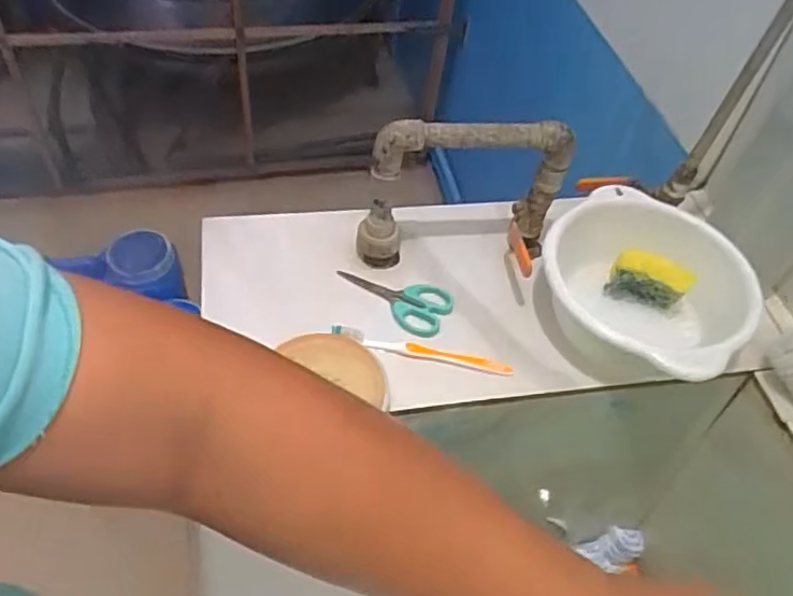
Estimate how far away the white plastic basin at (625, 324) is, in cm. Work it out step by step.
Opposite edges: (546, 283), (759, 283)
Physical size parallel to the image plane ≈ 21.2 cm
Size in the image = 759 - 546 = 213 px
Focal length ≈ 670 px
Distance from the camera = focal length * physical size / size in the image = 670 * 21.2 / 213 = 66.7 cm
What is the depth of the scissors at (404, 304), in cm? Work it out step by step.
Opposite edges: (339, 276), (448, 293)
Physical size parallel to the image plane ≈ 11.3 cm
Size in the image = sqrt((448 - 339)^2 + (293 - 276)^2) = 110 px
Distance from the camera = focal length * physical size / size in the image = 670 * 11.3 / 110 = 68.8 cm
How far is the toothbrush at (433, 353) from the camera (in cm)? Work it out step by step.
Opposite edges: (331, 331), (512, 372)
Physical size parallel to the image plane ≈ 17.9 cm
Size in the image = sqrt((512 - 331)^2 + (372 - 331)^2) = 186 px
Distance from the camera = focal length * physical size / size in the image = 670 * 17.9 / 186 = 64.5 cm
